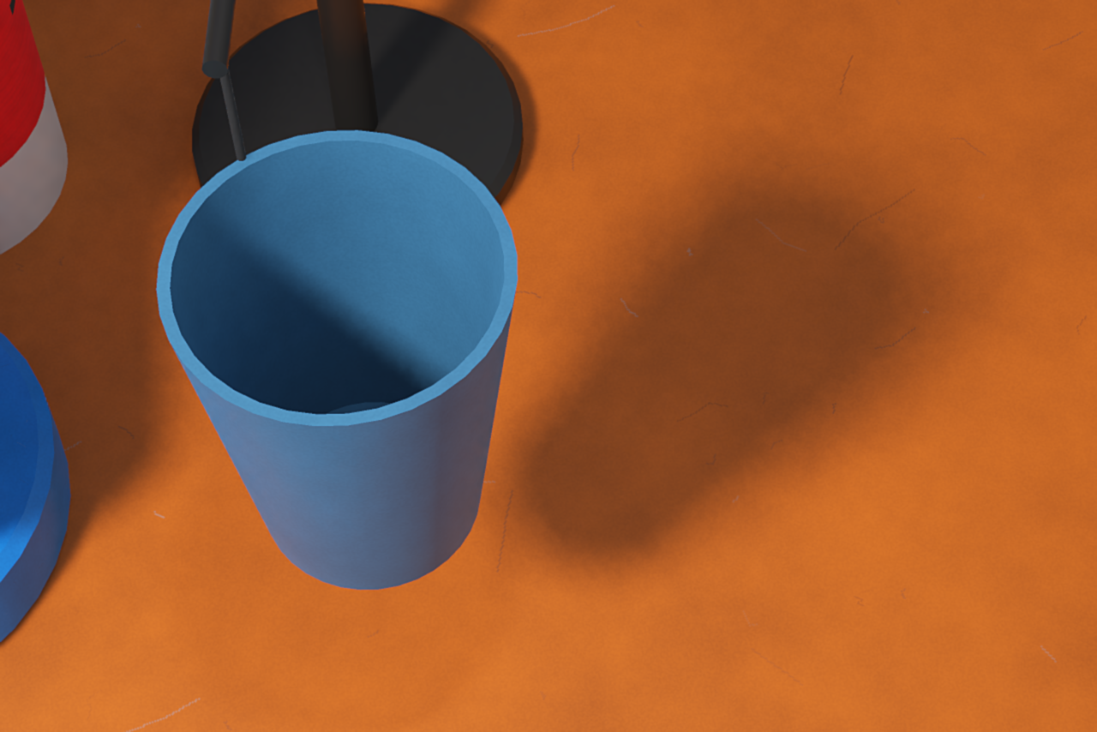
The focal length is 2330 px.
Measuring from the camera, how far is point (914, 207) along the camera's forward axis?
811mm

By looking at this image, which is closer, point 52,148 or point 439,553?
point 439,553

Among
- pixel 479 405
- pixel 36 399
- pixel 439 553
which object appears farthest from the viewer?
pixel 36 399

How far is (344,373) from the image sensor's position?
61.1 centimetres

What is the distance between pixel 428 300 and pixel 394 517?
2.35 inches

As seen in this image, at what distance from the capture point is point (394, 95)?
82.5 cm

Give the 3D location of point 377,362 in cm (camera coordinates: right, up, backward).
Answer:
(-4.5, 0.1, -60.9)

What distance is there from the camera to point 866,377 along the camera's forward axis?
30.45 inches

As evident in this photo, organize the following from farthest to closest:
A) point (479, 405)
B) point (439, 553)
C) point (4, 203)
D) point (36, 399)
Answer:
1. point (4, 203)
2. point (36, 399)
3. point (439, 553)
4. point (479, 405)

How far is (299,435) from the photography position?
1.675 feet

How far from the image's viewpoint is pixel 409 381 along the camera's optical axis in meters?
0.612

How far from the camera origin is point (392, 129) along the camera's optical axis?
2.678ft

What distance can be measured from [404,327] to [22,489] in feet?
0.588

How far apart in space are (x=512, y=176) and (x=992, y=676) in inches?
9.47

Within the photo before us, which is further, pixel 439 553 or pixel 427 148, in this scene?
pixel 439 553

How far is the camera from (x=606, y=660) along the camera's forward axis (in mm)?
718

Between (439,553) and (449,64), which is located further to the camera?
(449,64)

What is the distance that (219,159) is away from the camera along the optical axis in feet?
2.658

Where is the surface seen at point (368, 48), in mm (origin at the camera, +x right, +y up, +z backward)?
(-61, 107, -783)

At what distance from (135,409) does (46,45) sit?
0.166m

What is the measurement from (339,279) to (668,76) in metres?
0.291

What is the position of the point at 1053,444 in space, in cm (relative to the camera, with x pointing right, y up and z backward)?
(16.5, -2.6, -75.8)

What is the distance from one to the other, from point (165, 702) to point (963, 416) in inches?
10.75
